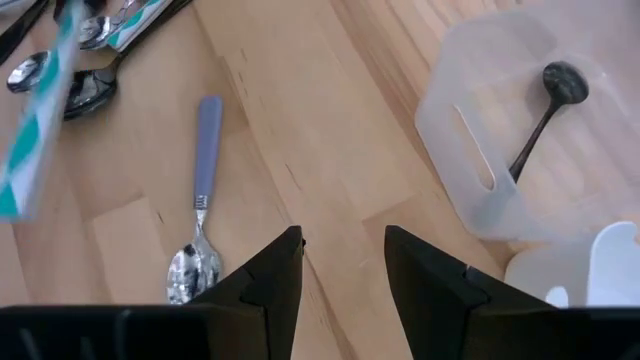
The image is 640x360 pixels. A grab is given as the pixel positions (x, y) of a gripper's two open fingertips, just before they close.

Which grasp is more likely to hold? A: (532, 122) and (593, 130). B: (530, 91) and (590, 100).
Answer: B

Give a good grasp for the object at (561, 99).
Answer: [[526, 92], [596, 101]]

